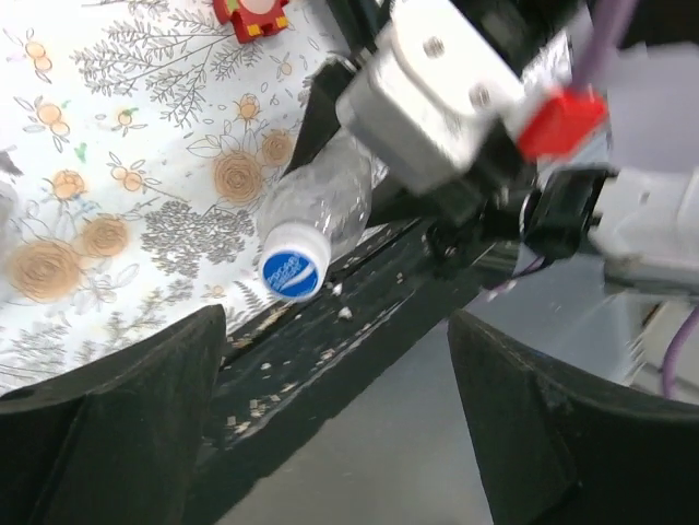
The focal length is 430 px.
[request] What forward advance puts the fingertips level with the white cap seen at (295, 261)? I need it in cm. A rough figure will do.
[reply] 4 centimetres or so.
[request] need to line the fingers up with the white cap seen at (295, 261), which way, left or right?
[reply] Left, that's it.
